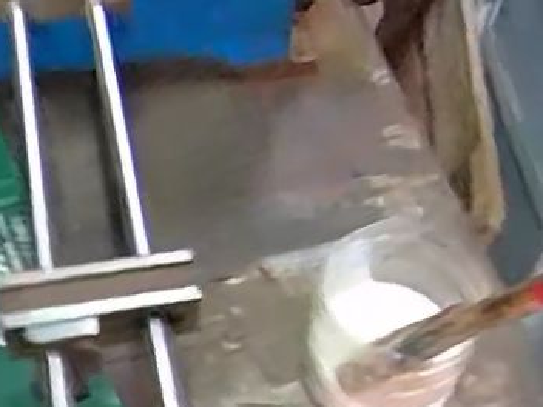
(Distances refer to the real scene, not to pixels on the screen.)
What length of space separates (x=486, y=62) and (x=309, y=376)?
470mm

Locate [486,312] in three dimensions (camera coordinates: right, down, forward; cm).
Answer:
(10.1, 5.1, 45.0)

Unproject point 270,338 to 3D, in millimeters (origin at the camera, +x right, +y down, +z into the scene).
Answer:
(-1, 81, 563)

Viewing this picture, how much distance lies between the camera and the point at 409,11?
1118mm

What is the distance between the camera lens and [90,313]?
0.441m

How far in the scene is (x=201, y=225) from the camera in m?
0.714

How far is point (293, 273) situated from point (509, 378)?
13.9 centimetres

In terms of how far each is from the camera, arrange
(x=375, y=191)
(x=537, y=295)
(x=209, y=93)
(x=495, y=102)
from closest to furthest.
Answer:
1. (x=537, y=295)
2. (x=375, y=191)
3. (x=209, y=93)
4. (x=495, y=102)

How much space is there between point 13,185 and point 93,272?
6.43 inches

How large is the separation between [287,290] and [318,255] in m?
0.031

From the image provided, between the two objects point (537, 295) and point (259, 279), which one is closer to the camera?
point (537, 295)

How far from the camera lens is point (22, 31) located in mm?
563

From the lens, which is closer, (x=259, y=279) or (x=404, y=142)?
(x=259, y=279)

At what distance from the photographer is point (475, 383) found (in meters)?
0.545

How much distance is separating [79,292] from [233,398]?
125mm

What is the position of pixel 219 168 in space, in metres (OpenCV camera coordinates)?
(-0.039, -0.026, 0.709)

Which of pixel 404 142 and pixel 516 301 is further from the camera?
pixel 404 142

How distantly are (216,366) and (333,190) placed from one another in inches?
6.28

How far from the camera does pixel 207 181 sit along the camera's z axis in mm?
715

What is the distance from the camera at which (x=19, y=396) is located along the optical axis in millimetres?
520

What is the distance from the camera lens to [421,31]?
107.2 cm

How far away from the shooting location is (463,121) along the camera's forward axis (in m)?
0.951

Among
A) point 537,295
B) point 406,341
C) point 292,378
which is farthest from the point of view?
point 292,378
